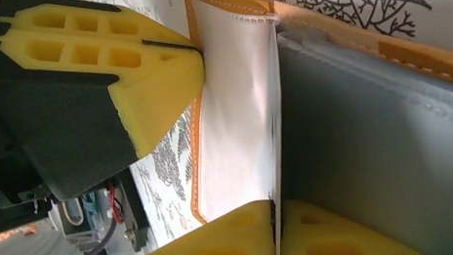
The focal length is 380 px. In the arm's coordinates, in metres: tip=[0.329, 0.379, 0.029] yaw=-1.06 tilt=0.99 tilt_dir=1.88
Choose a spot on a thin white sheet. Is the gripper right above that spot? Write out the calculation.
Thin white sheet: pixel (235, 123)
Where the gripper would land: (310, 204)
Gap right in the image ≈ -0.046 m
Gap up in the image ≈ 0.006 m
Image right, in the arm's axes = (cos(yaw), sin(yaw)) = (cos(-1.06), sin(-1.06)) = (0.489, -0.872)
Image up, in the arm's axes = (-sin(yaw), cos(yaw)) = (0.872, 0.489)
Move = gap right × image right + gap up × image up = -0.046 × (0.489, -0.872) + 0.006 × (0.872, 0.489) = (-0.017, 0.043) m
Goal = tip + move = (0.329, 0.379) + (-0.017, 0.043) = (0.312, 0.422) m
Length of the move = √((-0.017)² + 0.043²) = 0.046 m
Lined up (within 0.02 m)? 0.046 ≥ 0.02, so no
